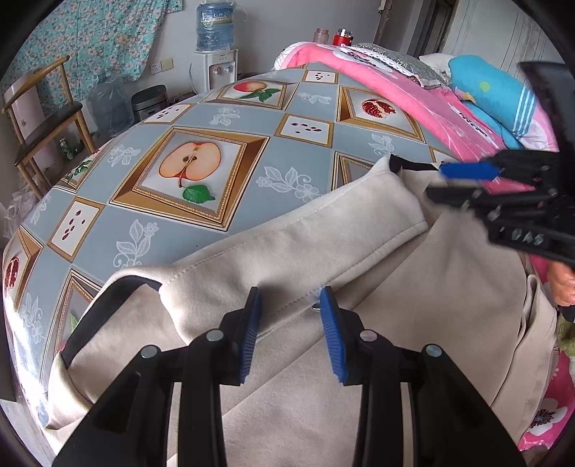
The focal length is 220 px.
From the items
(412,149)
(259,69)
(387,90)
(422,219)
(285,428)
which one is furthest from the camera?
(259,69)

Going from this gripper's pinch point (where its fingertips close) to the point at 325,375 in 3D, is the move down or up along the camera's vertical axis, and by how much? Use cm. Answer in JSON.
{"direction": "down", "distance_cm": 3.6}

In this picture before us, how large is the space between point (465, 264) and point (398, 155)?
0.160 m

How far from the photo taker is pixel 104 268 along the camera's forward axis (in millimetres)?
130

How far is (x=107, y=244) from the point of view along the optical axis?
14.0 centimetres

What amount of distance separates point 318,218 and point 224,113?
215mm

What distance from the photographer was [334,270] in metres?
0.130

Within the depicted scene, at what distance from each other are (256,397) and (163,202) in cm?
16.4

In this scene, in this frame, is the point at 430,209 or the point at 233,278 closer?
the point at 233,278

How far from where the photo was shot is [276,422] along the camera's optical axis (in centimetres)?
8.7

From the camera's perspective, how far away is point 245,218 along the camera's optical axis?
0.551 feet

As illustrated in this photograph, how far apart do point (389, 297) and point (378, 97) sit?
1.151 feet

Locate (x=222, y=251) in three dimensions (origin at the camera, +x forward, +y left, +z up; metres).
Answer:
(0.131, 0.040, -0.006)

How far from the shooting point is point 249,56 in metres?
1.274

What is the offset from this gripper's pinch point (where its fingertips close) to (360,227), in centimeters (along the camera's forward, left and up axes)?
(1.5, -5.0, 4.4)

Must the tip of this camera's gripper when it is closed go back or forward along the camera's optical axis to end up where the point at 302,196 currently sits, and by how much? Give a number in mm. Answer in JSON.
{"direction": "forward", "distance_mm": 56}

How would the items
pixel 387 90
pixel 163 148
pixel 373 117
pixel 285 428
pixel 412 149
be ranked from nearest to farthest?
pixel 285 428, pixel 163 148, pixel 412 149, pixel 373 117, pixel 387 90

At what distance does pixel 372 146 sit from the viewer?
24.3cm

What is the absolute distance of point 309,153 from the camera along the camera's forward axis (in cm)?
21.9

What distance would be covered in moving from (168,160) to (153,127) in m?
0.095

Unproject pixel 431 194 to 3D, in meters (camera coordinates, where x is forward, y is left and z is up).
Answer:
(0.145, -0.114, 0.038)

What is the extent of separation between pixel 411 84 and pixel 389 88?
0.183m

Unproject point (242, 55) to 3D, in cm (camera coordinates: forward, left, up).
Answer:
(124.0, 34.9, 145.5)

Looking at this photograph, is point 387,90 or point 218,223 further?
point 387,90

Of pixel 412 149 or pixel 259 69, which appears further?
pixel 259 69

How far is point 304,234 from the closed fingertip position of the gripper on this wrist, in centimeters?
4.2

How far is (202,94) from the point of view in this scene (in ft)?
0.941
